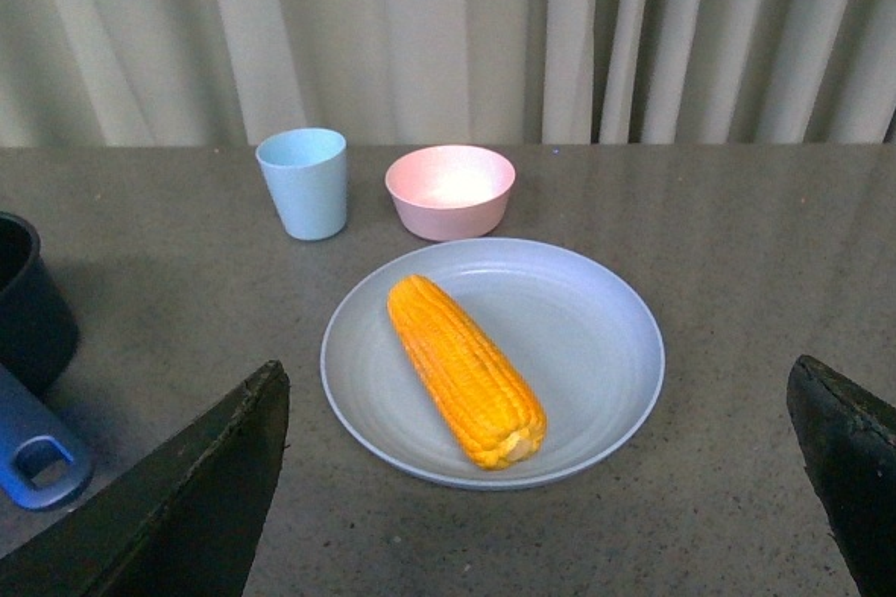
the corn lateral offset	Left by 8 millimetres.
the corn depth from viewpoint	336 millimetres.
